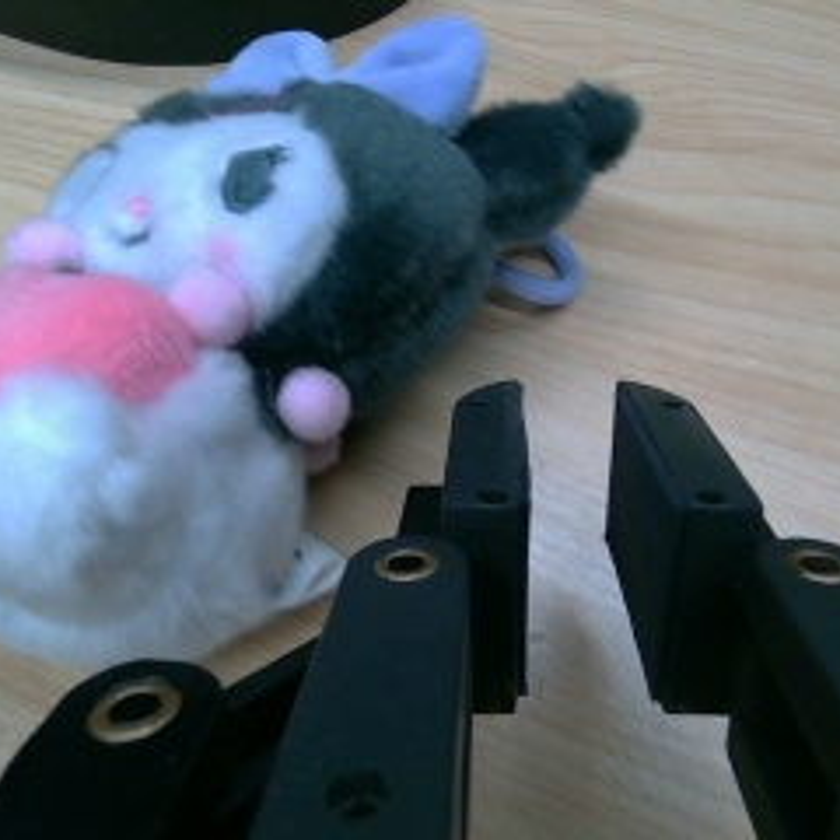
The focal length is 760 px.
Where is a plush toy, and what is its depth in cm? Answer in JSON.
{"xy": [54, 477], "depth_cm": 7.4}
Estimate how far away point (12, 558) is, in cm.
7.4
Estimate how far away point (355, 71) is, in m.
0.132
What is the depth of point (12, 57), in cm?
20.1
